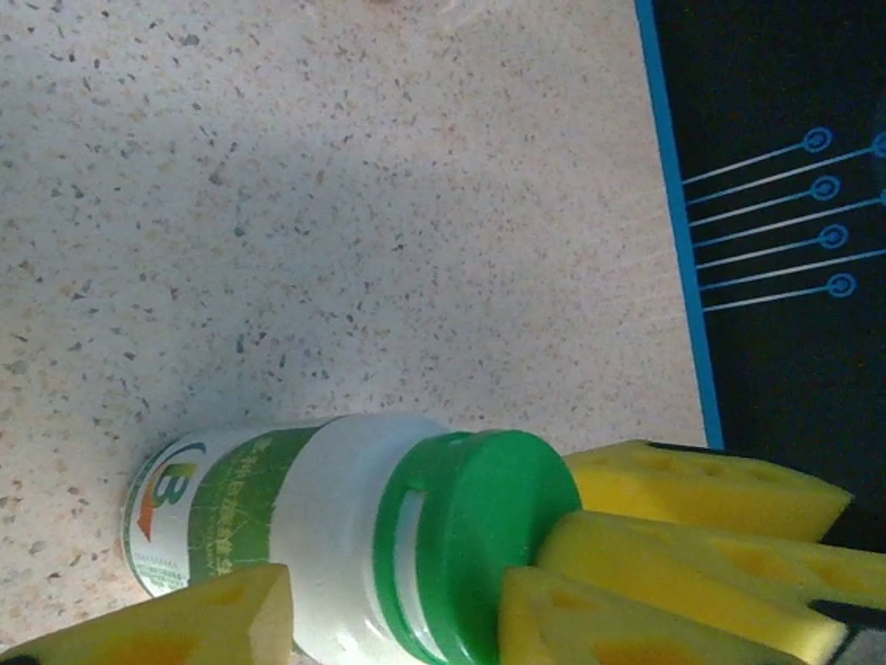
**Question:** Please say if the single white bottle at [275, 534] is on the left or right of the tool.
**Answer:** left

**Question:** How far is the single white bottle at [275, 534] in front of your fingers, counting only the direction they point? (in centimetres) Number only.
**Answer:** 1.8

